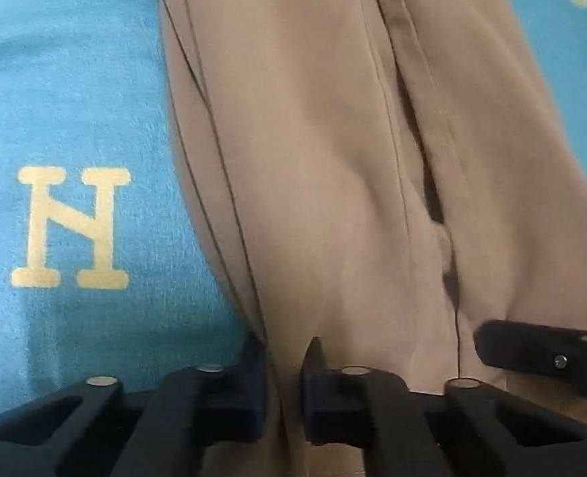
The range from the camera to the spot at pixel (x=121, y=186) is 17.2 centimeters.
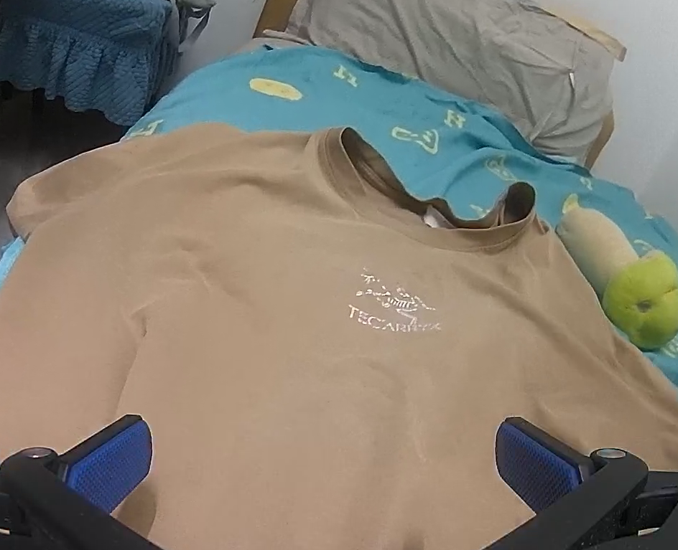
The range from the camera to the spot at pixel (x=132, y=394) is 21.5 centimeters.
